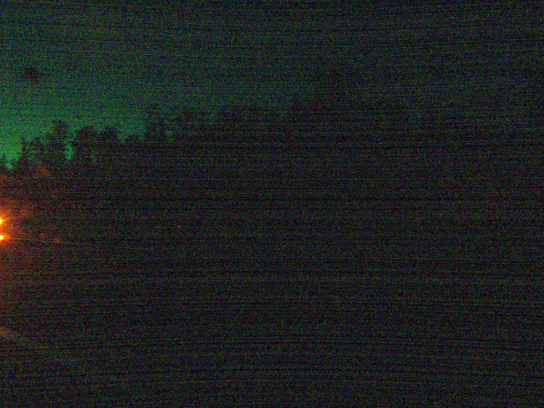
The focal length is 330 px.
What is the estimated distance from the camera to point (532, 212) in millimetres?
19172

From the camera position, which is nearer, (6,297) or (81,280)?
(6,297)

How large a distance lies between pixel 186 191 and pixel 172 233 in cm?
5475

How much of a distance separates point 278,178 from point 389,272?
50.8 metres

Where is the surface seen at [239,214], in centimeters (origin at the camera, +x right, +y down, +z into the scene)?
(-577, 169, 5908)

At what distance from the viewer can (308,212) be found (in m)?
23.4

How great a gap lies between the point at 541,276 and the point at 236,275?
744 centimetres

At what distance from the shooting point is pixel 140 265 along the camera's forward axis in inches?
390

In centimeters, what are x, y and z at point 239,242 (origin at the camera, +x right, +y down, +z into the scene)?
(-160, 187, 1681)

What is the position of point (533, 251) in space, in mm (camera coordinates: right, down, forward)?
(8431, 1471, 10423)

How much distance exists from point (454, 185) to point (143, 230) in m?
34.2

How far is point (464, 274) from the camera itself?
8.11 meters

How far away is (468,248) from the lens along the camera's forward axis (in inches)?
460

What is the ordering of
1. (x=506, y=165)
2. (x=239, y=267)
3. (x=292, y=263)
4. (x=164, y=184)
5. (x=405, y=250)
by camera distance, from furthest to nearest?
(x=164, y=184) > (x=506, y=165) > (x=405, y=250) > (x=292, y=263) > (x=239, y=267)

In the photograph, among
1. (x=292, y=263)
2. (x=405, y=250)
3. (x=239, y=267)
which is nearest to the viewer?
(x=239, y=267)

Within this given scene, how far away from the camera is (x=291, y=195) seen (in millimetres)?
51337

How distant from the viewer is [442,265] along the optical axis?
9.78 meters

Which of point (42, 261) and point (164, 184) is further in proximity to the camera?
point (164, 184)

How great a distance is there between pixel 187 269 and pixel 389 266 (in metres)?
5.65

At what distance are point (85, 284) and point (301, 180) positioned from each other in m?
48.3

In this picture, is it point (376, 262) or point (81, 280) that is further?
point (376, 262)

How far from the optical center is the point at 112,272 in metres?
8.73

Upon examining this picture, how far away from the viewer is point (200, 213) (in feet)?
200
